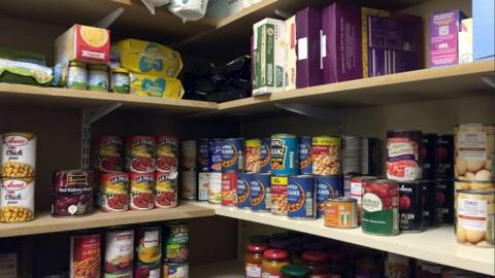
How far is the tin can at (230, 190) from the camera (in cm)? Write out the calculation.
Opposite edges: (229, 170), (228, 206)
Actual size ≈ 13.2 cm
Size in the image = √((229 − 228)² + (206 − 170)²) = 36 px
Focal length ≈ 420 px
Depth = focal length × actual size ÷ size in the image = 420 × 13.2 ÷ 36 = 154.0 cm
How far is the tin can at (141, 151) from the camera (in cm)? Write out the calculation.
Opposite edges: (141, 135), (141, 173)
Actual size ≈ 13.7 cm
Size in the image = 173 − 135 = 38 px
Depth = focal length × actual size ÷ size in the image = 420 × 13.7 ÷ 38 = 151.4 cm
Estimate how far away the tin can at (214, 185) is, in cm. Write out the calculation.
Opposite edges: (215, 172), (215, 203)
Actual size ≈ 12.3 cm
Size in the image = 203 − 172 = 31 px
Depth = focal length × actual size ÷ size in the image = 420 × 12.3 ÷ 31 = 166.6 cm
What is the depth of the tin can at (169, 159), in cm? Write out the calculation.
Opposite edges: (170, 136), (169, 177)
Actual size ≈ 15.6 cm
Size in the image = √((170 − 169)² + (177 − 136)²) = 41 px
Depth = focal length × actual size ÷ size in the image = 420 × 15.6 ÷ 41 = 159.8 cm
